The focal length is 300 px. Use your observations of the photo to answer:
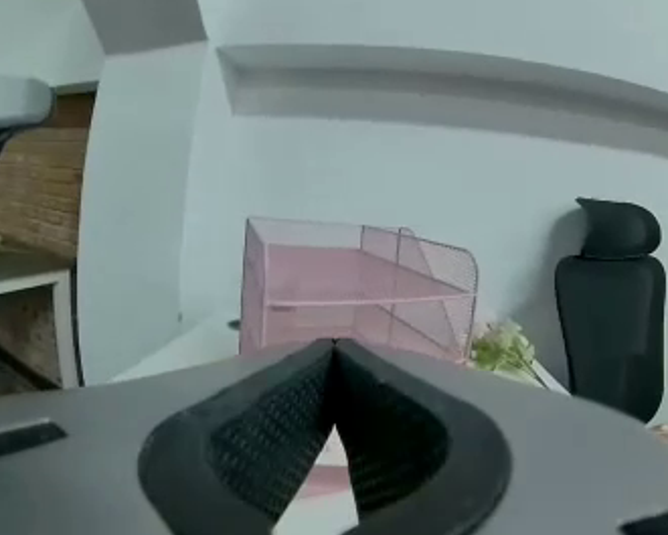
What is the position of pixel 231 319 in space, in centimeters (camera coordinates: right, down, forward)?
(-27.5, 14.6, 82.8)

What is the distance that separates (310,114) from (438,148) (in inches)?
15.39

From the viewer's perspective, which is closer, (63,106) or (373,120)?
(373,120)

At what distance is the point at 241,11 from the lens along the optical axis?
635 millimetres

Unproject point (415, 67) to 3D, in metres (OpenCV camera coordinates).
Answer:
(0.233, -0.543, 0.708)

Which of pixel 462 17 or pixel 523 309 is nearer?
pixel 462 17

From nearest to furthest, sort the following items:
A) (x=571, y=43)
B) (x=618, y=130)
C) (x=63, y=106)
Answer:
(x=571, y=43), (x=618, y=130), (x=63, y=106)

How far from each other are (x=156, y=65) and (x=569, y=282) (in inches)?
50.49

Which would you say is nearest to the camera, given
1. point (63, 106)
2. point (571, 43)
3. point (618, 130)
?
point (571, 43)

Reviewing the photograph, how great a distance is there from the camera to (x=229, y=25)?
0.647 meters

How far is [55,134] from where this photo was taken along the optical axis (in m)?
0.991

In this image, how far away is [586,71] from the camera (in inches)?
22.13

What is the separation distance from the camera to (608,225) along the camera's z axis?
0.685 meters

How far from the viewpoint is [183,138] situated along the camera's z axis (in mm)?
697

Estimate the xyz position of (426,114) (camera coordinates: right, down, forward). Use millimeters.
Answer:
(270, -430, 778)

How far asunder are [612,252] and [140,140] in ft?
4.515

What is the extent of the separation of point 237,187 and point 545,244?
950 millimetres

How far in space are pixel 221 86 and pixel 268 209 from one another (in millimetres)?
398

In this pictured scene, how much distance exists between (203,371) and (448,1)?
92.1 cm

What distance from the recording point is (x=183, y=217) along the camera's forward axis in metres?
0.736

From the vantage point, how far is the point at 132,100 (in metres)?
0.699

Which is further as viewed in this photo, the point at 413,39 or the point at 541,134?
the point at 541,134

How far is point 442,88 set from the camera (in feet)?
2.477
